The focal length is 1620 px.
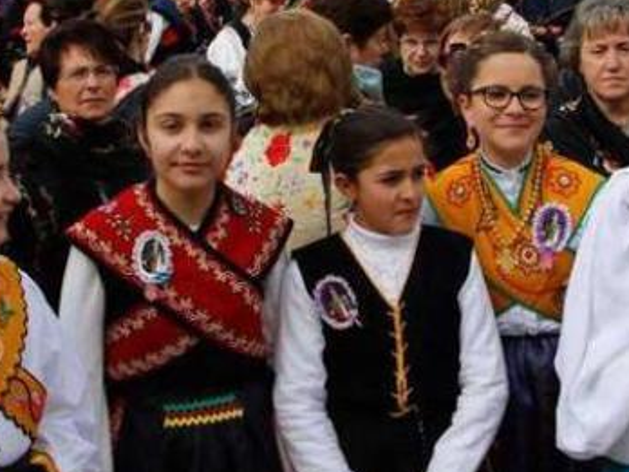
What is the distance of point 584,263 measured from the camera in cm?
355

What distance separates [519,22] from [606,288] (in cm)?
487

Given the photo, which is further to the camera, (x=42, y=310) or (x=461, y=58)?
(x=461, y=58)

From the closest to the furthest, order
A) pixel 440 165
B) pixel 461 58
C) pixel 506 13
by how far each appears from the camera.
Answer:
pixel 461 58, pixel 440 165, pixel 506 13

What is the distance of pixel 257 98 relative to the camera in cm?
454

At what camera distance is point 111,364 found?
3.76m

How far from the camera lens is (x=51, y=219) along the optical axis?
4.34 meters

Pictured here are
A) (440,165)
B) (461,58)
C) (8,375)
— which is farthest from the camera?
(440,165)

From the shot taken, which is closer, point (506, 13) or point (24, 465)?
point (24, 465)

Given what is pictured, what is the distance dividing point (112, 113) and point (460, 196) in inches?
50.3

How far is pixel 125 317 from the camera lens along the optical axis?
3733 mm

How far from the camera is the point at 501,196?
4197 mm

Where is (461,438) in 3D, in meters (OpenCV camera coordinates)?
(0.35, 0.47, 3.83)

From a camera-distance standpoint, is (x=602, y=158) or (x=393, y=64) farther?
(x=393, y=64)

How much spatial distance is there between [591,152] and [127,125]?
1.37m

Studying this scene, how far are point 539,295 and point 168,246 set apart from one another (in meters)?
0.98

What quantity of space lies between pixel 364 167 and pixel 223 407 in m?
0.67

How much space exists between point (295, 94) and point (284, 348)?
852 millimetres

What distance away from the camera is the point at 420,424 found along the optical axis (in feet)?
12.8

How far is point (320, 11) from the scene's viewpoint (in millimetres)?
6008

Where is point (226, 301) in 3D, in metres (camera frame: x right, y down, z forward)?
(-0.20, 0.15, 3.73)

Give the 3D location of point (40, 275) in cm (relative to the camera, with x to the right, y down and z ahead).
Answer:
(-72, 10, 428)

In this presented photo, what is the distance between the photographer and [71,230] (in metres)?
3.76
